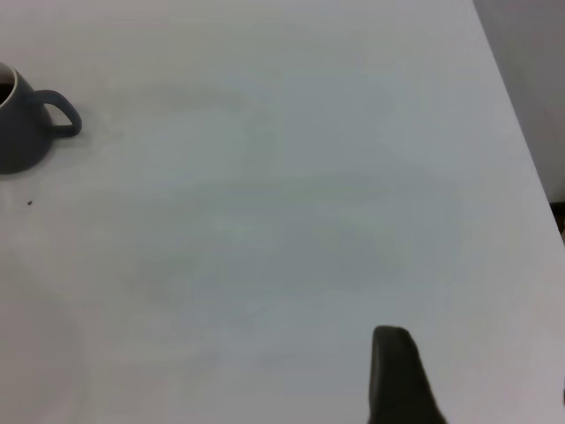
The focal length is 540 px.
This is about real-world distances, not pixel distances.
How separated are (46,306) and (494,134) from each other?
0.490 metres

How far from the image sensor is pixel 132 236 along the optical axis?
0.527m

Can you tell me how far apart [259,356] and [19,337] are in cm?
21.2

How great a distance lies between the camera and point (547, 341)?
18.90 inches

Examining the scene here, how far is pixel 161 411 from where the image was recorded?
1.464 feet

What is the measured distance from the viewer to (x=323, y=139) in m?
0.589

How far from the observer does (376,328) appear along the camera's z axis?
483 mm

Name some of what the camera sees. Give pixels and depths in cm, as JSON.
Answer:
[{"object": "cup", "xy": [22, 123], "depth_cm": 53.1}]

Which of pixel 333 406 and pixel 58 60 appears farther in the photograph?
pixel 58 60

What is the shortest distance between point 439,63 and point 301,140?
203mm

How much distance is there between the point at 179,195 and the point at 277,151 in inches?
4.55

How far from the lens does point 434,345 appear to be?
476 millimetres

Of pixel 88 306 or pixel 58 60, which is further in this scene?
pixel 58 60

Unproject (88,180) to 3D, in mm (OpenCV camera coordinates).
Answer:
(-196, -37, 561)

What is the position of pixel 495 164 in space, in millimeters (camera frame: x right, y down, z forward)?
(231, -55, 573)

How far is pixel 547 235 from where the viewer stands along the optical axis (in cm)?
53.3

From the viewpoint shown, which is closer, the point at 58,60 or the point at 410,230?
the point at 410,230

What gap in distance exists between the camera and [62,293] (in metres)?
0.498
